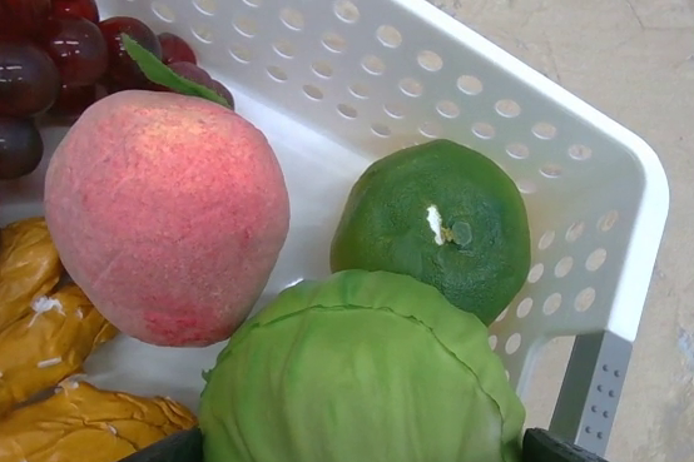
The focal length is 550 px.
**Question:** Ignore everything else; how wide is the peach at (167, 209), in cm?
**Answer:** Maybe 6.6 centimetres.

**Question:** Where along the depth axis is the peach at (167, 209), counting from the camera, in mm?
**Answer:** Its depth is about 142 millimetres.

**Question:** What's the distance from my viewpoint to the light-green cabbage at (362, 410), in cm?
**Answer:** 11.3 centimetres, roughly.

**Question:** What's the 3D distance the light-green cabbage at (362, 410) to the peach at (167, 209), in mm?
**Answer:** 75 millimetres

